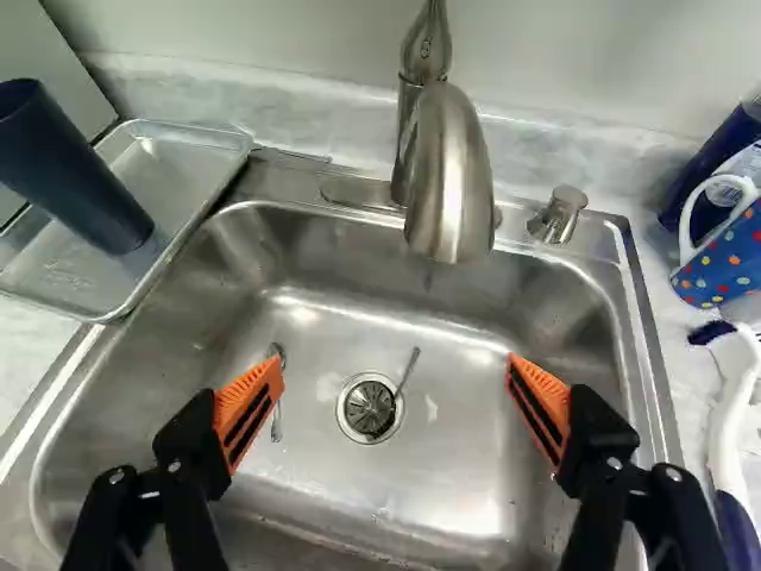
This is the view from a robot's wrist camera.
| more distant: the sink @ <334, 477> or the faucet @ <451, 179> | sink |
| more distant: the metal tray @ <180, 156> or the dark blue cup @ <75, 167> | metal tray |
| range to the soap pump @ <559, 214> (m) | 0.35 |
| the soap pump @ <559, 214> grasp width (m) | 0.04 |
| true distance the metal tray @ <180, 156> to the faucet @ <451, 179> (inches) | 20 |
